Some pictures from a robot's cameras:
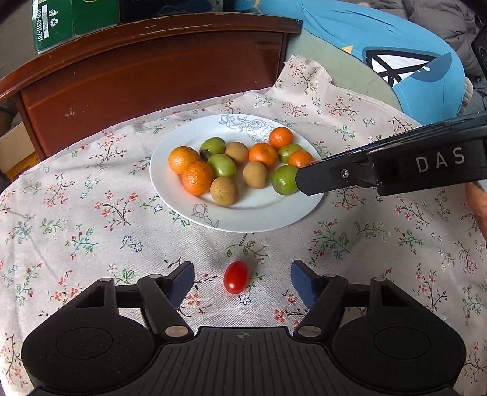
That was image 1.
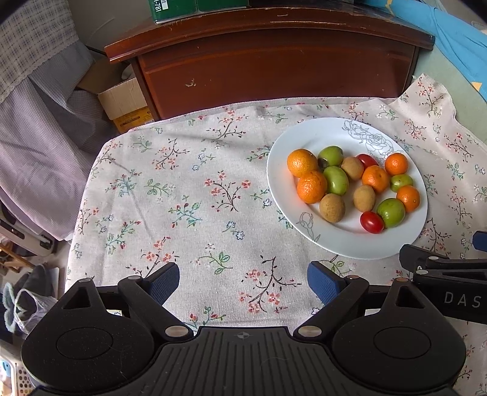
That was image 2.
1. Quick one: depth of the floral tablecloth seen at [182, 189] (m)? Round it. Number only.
0.27
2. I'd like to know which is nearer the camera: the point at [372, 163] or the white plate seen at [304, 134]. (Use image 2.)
point at [372, 163]
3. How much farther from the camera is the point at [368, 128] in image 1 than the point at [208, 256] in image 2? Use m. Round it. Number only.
0.09
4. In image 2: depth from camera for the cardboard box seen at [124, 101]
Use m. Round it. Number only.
0.38
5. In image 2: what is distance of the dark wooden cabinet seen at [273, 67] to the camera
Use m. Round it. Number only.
0.27
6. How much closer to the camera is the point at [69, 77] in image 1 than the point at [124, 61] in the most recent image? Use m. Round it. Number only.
0.33
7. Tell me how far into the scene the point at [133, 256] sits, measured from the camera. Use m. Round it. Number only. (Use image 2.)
0.23
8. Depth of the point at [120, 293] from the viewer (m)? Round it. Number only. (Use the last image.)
0.08
